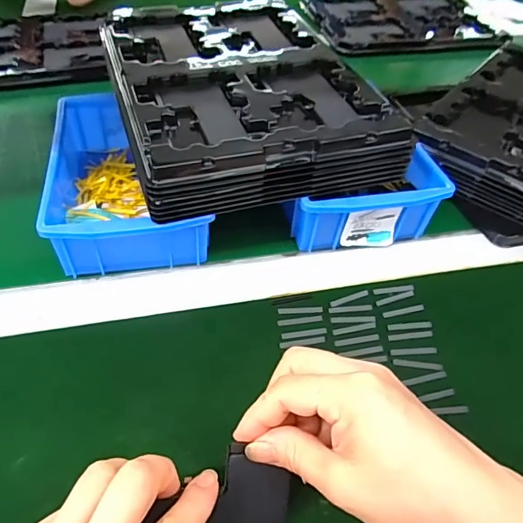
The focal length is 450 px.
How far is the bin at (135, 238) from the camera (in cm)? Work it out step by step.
Endpoints: (111, 92), (111, 273)
Actual size ≈ 17.2 cm
Apparent size = 273 - 92 = 181 px
Distance = focal length · actual size / apparent size = 450 · 17.2 / 181 = 42.8 cm
